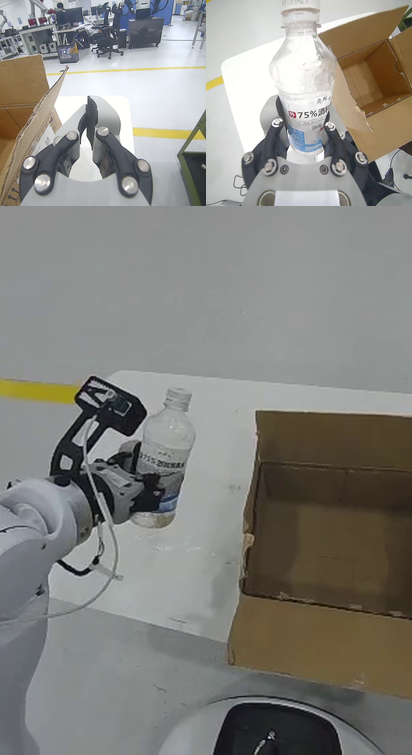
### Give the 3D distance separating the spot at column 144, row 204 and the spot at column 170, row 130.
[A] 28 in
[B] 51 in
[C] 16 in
[B] 51 in

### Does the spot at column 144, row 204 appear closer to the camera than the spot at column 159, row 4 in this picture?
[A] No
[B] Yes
[B] Yes

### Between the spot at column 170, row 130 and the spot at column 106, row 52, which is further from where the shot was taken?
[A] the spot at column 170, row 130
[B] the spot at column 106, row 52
[B] the spot at column 106, row 52

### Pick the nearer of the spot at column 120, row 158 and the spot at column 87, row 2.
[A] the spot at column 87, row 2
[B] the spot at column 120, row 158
[B] the spot at column 120, row 158

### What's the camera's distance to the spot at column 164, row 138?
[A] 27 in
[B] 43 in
[B] 43 in

